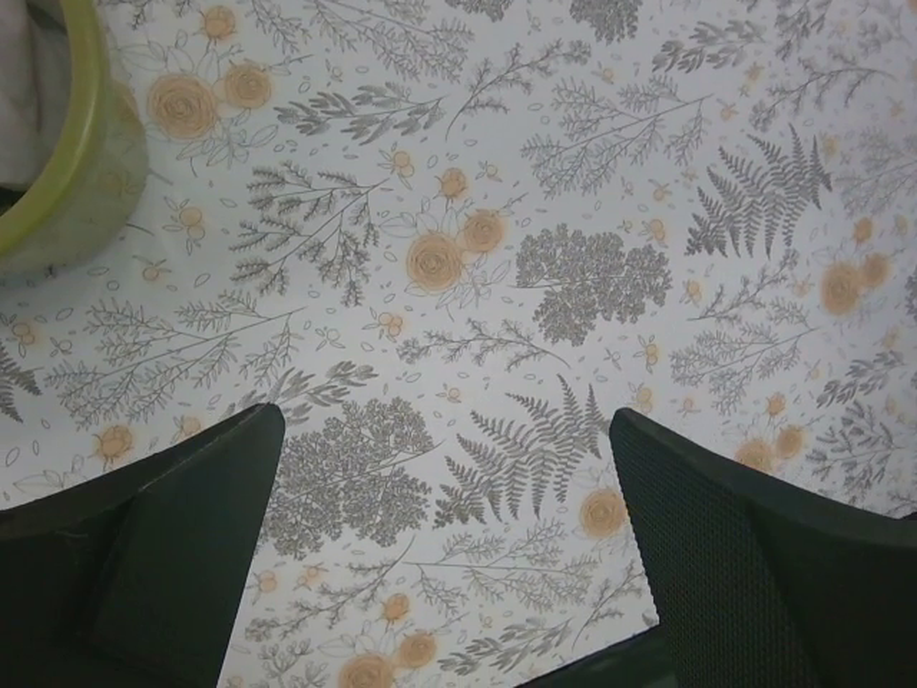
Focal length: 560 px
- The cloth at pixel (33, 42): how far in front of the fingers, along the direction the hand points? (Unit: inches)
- Approximately 7.4 inches.
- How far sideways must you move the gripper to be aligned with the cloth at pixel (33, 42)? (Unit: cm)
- Close to 19.0 centimetres left.
